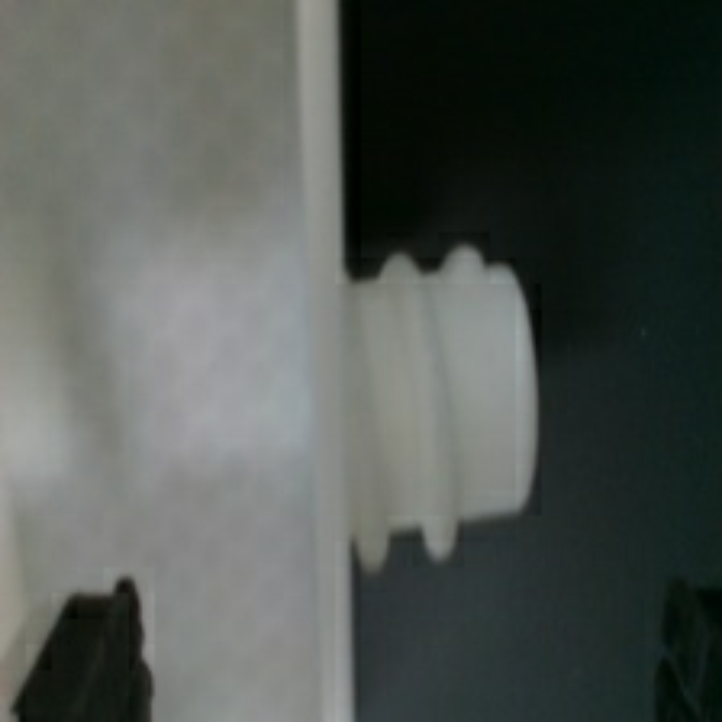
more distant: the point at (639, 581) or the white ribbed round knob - the point at (639, 581)
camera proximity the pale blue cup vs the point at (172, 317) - no pale blue cup in this image
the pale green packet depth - not visible
